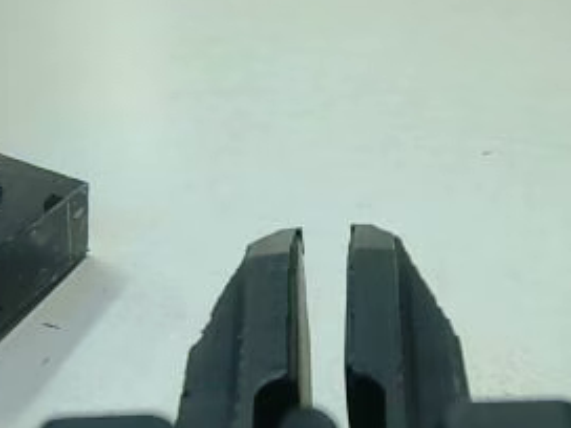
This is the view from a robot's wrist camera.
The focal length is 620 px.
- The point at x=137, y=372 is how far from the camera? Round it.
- 16 centimeters.
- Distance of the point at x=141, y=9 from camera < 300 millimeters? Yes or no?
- No.
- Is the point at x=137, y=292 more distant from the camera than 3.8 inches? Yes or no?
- Yes.
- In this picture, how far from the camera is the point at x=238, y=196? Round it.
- 24 centimeters.
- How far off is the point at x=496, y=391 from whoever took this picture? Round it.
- 15 centimeters.
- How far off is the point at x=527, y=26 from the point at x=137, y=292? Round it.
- 36 centimeters.
